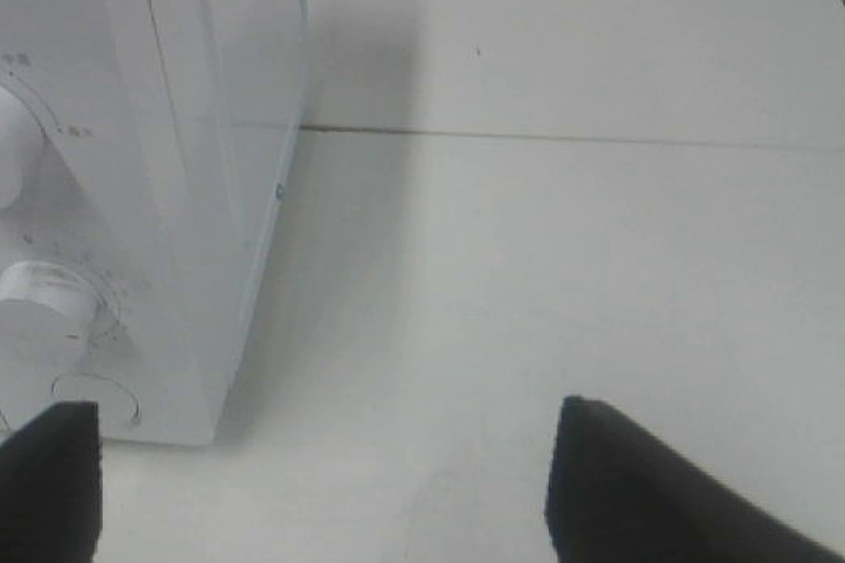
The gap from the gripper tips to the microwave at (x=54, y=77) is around 151 millimetres.
